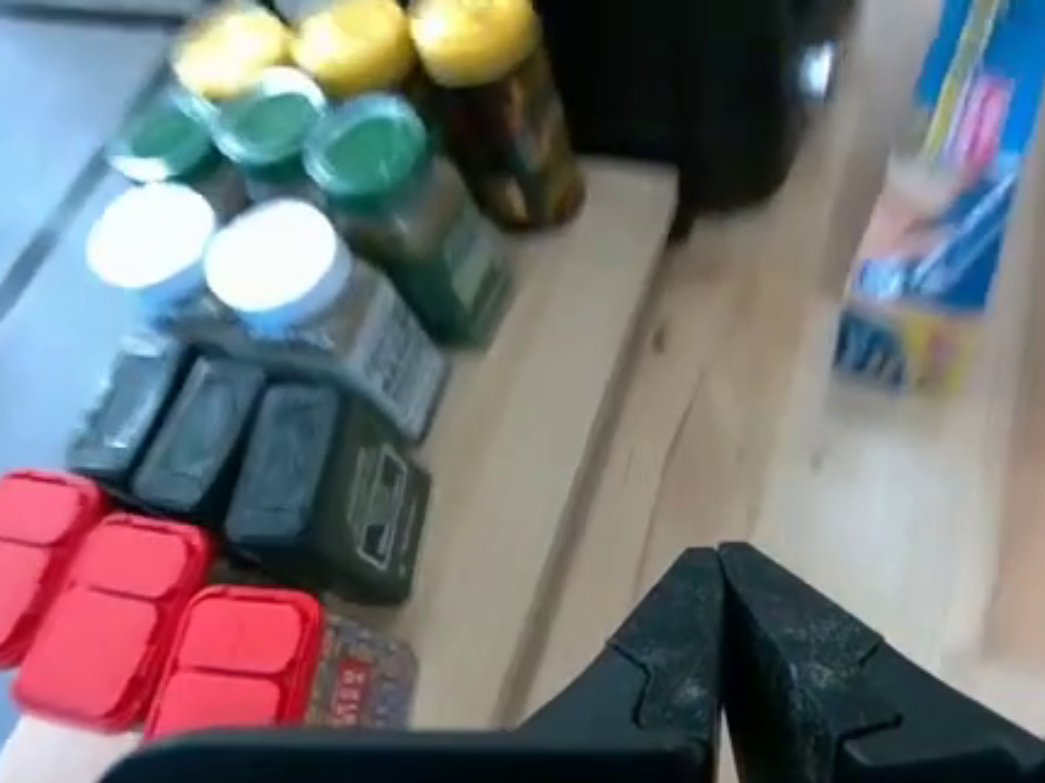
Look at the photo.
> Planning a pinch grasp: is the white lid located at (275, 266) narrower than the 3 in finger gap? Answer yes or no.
yes
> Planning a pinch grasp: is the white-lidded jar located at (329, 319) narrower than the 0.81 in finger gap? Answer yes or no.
no
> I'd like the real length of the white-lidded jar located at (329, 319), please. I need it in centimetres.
About 11.0 cm, I think.
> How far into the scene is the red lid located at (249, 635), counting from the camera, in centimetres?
Looks like 22.8 cm.
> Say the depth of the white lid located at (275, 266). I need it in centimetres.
About 25.8 cm from the camera.
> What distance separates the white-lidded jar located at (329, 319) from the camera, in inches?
Close to 10.7 in.
